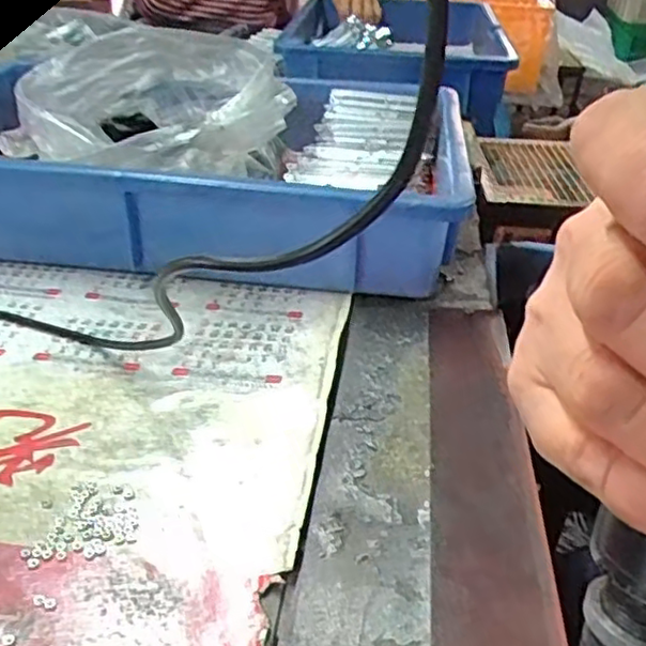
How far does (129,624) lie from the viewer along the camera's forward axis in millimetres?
272

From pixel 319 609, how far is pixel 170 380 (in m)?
0.165

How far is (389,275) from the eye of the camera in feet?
1.546

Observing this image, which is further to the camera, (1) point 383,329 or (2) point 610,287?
(1) point 383,329

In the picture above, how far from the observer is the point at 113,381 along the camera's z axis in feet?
1.300

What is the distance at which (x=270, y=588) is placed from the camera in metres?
0.284

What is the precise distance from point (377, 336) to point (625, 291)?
0.305 m

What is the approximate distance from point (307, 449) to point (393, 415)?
0.185 ft

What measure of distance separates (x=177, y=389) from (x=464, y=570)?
0.595 feet

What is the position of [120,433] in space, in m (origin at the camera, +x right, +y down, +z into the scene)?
(-0.101, 0.055, 0.361)

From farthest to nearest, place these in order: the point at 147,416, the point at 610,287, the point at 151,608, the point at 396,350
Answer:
the point at 396,350 → the point at 147,416 → the point at 151,608 → the point at 610,287

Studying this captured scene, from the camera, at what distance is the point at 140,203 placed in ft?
1.495

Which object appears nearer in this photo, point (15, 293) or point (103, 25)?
point (15, 293)

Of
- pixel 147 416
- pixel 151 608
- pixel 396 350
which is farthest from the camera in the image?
pixel 396 350

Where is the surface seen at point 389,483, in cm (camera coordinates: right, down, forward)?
(3.1, 7.5, 33.8)

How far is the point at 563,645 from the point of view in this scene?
0.878 feet

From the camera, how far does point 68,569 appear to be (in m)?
0.291

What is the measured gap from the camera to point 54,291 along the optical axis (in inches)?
18.74

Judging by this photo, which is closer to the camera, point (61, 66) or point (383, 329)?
point (383, 329)

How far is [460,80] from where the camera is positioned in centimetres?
82.3

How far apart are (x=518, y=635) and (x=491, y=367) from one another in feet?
0.568

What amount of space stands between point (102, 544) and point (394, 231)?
0.804 feet

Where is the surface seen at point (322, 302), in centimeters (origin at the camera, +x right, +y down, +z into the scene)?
(0.0, -1.4, 47.7)
